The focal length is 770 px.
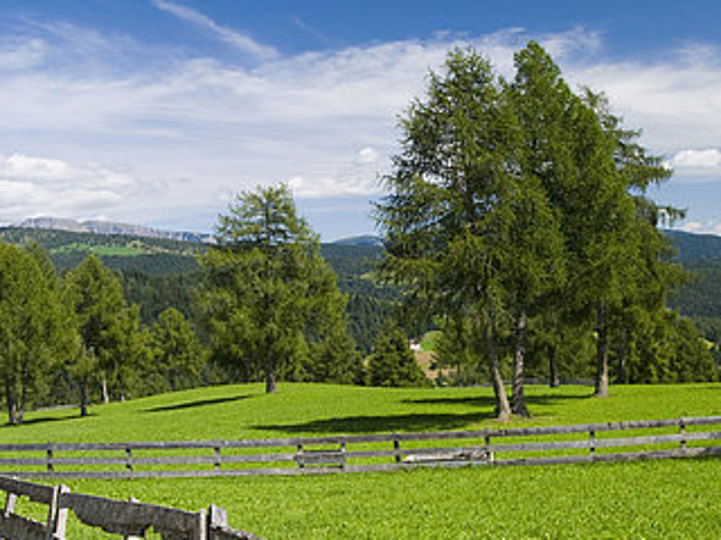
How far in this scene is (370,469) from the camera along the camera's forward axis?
23.9m

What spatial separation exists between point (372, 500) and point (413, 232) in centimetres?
1516

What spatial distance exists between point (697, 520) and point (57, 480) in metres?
19.7

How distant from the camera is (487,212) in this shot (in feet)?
102

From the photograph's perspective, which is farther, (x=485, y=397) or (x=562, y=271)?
(x=485, y=397)

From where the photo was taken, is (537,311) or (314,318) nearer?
(537,311)

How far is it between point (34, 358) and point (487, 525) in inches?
1737

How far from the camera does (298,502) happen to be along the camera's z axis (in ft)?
61.7

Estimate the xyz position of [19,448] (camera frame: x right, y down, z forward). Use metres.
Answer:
(-11.29, 5.96, 27.09)

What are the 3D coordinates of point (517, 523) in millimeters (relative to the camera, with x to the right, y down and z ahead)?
(2946, 4735, 14349)

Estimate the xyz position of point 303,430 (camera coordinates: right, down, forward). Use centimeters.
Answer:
(-248, 716, 3494)

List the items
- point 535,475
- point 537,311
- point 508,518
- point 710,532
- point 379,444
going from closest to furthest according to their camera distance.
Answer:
point 710,532, point 508,518, point 535,475, point 379,444, point 537,311

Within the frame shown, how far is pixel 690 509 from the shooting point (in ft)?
47.6

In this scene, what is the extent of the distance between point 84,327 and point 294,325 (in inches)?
761

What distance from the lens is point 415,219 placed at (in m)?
31.6

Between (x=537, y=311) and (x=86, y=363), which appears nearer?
(x=537, y=311)

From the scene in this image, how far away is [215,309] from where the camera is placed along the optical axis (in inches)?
2192

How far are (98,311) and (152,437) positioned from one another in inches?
1063

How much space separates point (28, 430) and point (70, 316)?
8784 millimetres

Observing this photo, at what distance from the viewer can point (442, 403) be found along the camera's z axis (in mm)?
42992

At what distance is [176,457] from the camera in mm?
30731

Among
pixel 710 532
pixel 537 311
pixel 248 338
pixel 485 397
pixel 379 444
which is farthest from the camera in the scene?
pixel 248 338

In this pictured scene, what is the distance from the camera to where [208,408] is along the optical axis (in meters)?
51.5
